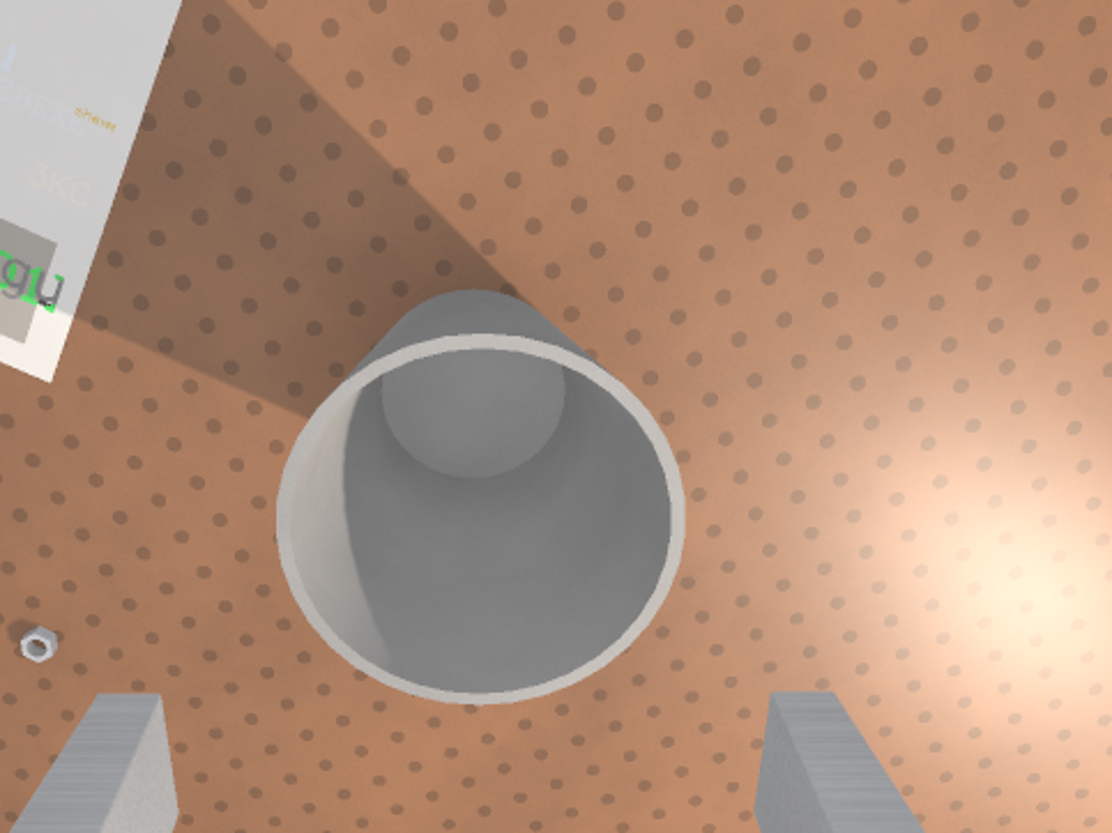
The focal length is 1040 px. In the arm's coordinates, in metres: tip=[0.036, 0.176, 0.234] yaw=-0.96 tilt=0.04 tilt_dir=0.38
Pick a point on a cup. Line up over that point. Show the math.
Cup: at (480, 507)
Where the gripper would land: (459, 374)
Error right in the picture: about 0.006 m
Error up in the picture: about -0.036 m
Picture right, in the arm's axes = (cos(yaw), sin(yaw)) = (cos(-0.96), sin(-0.96)) = (0.574, -0.819)
Picture up, in the arm's axes = (-sin(yaw), cos(yaw)) = (0.819, 0.574)
Move = error right * picture right + error up * picture up = 0.006 * (0.574, -0.819) + (-0.036) * (0.819, 0.574) = (-0.026, -0.026) m
New position = tip + move = (0.036, 0.176) + (-0.026, -0.026) = (0.010, 0.150) m
Length of the move = sqrt((-0.026)^2 + (-0.026)^2) = 0.037 m
Lined up before the move (within 0.02 m)? 0.037 >= 0.02, so no
